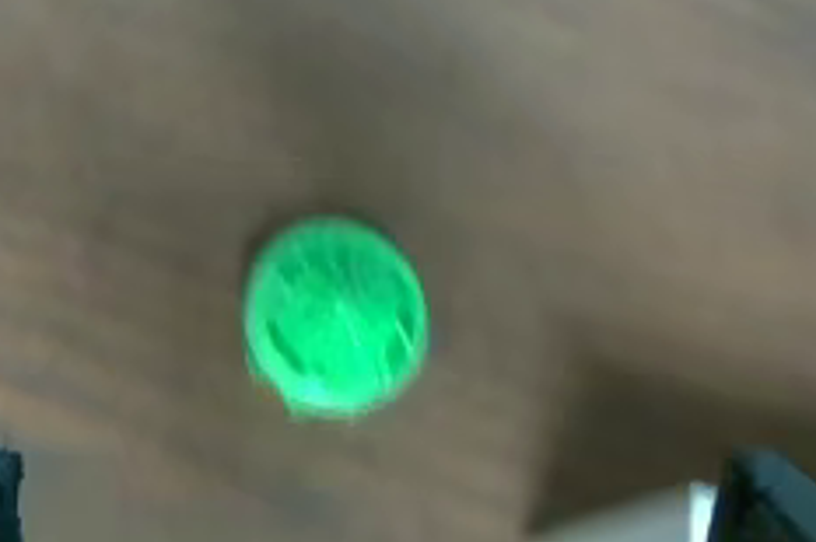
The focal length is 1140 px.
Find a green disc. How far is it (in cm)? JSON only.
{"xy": [334, 298], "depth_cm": 32.0}
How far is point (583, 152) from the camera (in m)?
0.39
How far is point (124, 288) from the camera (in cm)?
33.4
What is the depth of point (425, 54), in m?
0.40
